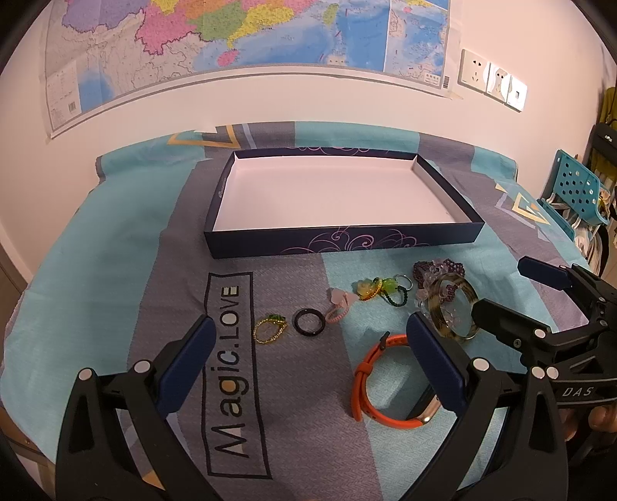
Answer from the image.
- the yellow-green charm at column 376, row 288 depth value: 182 mm
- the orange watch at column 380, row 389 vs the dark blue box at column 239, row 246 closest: The orange watch
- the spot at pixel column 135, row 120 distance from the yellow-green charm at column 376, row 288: 508 mm
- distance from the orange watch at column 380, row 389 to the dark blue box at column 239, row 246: 159 mm
